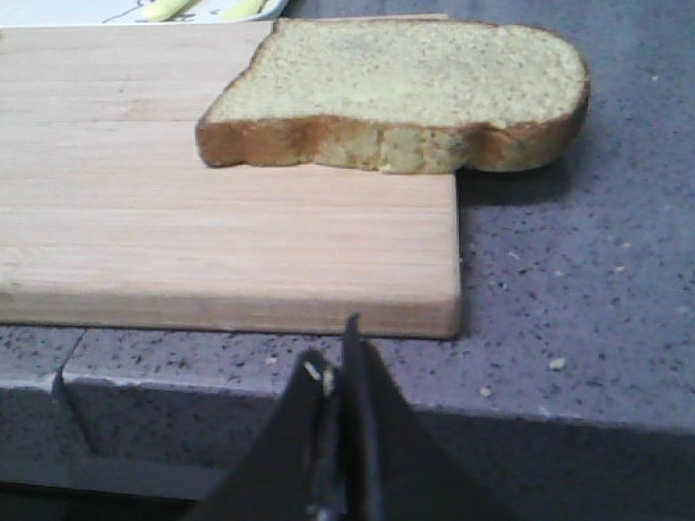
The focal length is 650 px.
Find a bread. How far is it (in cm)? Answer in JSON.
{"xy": [402, 90], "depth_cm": 25.3}
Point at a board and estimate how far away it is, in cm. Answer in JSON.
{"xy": [172, 209], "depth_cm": 22.9}
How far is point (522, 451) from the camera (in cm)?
17.2
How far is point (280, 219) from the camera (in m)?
0.219
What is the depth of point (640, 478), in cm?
16.9
